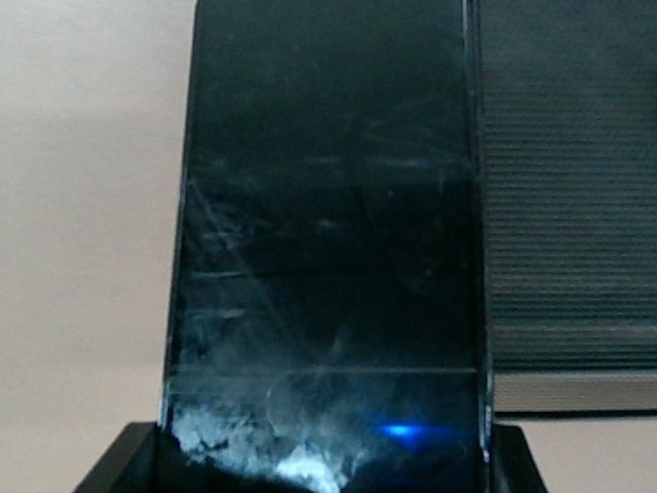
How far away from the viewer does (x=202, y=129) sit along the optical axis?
6.55 inches

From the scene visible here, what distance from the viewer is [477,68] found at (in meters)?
0.16

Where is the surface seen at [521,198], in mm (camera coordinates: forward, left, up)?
(371, -107, 26)

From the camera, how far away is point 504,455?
5.38 inches

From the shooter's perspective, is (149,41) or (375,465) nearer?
(375,465)

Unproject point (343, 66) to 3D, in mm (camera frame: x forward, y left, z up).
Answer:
(166, -4, 44)

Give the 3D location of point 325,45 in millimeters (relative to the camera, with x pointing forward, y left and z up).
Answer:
(168, 1, 50)

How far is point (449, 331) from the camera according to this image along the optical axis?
149 millimetres

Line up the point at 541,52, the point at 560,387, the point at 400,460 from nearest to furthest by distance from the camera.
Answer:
the point at 400,460 → the point at 560,387 → the point at 541,52

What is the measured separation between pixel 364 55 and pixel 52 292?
28.8 cm

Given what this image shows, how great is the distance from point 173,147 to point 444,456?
275mm

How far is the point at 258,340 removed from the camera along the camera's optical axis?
154 millimetres

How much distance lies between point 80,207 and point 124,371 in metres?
0.10

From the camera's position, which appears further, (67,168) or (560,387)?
(67,168)

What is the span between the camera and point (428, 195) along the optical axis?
0.512ft

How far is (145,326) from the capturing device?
0.40m

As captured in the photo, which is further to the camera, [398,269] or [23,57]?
[23,57]

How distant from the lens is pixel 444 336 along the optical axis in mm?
149

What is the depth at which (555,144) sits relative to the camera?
0.36 meters

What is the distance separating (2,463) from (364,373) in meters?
0.34

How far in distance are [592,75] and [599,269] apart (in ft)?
0.36

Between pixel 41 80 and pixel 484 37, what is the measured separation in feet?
0.78

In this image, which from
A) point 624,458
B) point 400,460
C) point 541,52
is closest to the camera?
point 400,460
